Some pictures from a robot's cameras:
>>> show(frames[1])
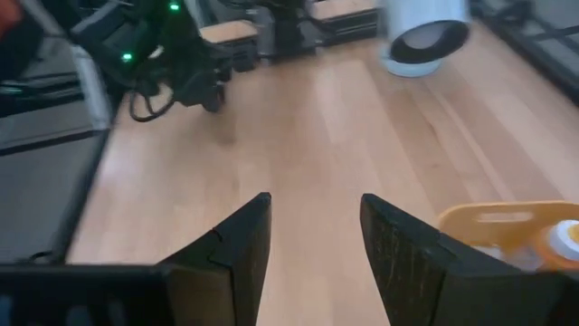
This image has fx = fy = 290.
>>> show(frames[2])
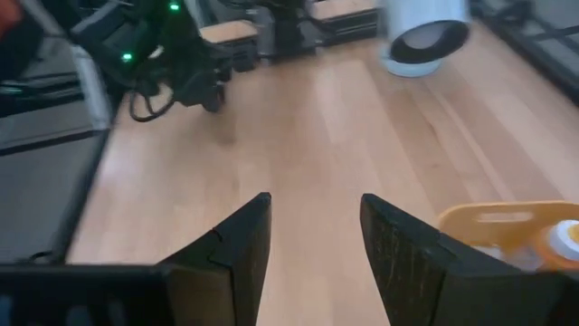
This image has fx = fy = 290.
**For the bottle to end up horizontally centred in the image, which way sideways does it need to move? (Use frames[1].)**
left

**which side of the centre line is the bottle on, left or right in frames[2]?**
right

